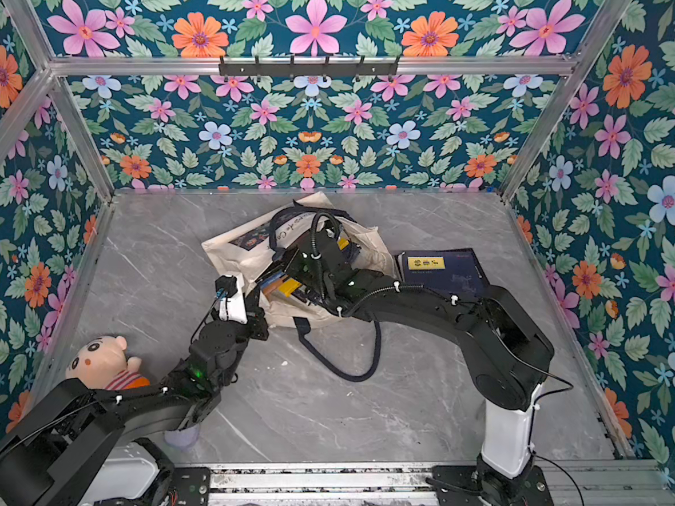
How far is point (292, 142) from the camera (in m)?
1.137
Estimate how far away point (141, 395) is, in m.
0.549
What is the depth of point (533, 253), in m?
1.151
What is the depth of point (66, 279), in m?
1.064
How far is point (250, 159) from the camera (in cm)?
118.4
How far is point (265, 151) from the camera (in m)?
1.157
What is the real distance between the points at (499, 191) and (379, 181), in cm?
36.0
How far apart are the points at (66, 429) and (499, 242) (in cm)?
105.4
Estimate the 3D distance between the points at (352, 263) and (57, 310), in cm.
73.2
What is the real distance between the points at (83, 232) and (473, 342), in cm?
103.7
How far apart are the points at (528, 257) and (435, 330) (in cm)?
73.4
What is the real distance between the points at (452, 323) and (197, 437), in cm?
54.5
